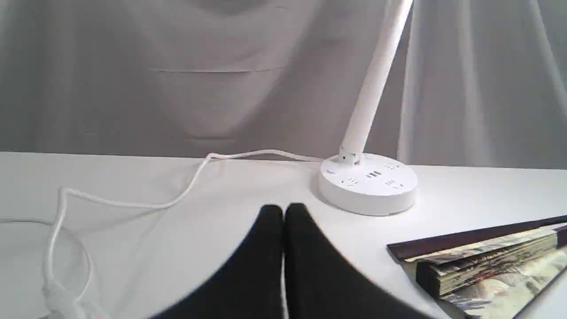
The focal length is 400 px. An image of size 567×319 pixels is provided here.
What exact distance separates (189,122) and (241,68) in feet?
0.96

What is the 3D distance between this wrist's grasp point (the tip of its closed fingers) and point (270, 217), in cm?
1.6

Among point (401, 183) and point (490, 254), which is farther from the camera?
point (401, 183)

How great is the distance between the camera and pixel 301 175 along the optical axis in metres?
0.66

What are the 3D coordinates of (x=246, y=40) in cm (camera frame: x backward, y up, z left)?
(-140.5, 33.5, 11.2)

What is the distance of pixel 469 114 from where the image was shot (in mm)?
1392

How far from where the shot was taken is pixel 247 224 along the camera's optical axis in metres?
0.52

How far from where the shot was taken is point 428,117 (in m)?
1.41

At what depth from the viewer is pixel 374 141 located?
1.44m

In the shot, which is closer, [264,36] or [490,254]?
[490,254]

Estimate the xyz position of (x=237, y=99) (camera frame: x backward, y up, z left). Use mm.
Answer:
(-1466, 135, 152)

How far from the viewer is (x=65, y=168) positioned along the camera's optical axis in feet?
2.14

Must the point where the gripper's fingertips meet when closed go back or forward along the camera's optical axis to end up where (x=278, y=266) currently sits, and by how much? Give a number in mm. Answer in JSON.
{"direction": "back", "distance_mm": 39}

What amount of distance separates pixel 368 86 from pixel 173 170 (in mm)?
340

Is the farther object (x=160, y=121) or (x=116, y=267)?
(x=160, y=121)

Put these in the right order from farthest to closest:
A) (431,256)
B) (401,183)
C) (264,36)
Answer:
1. (264,36)
2. (401,183)
3. (431,256)

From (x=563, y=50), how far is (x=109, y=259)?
1.47 meters

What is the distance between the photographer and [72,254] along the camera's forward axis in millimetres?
455

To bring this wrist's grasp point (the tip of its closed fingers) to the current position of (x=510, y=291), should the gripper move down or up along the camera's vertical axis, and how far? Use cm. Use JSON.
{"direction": "down", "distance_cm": 12.9}

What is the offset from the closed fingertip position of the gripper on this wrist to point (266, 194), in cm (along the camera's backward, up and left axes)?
(-47.2, -5.8, 2.0)

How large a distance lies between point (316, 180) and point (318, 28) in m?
0.85

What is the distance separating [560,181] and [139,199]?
2.196 feet

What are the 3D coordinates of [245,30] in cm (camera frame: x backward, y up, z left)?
(-139.4, 37.0, 11.8)

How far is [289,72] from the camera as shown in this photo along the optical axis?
1419 millimetres

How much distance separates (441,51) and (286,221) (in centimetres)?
138.6

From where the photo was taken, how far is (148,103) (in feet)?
4.92

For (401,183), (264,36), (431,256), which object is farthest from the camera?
(264,36)
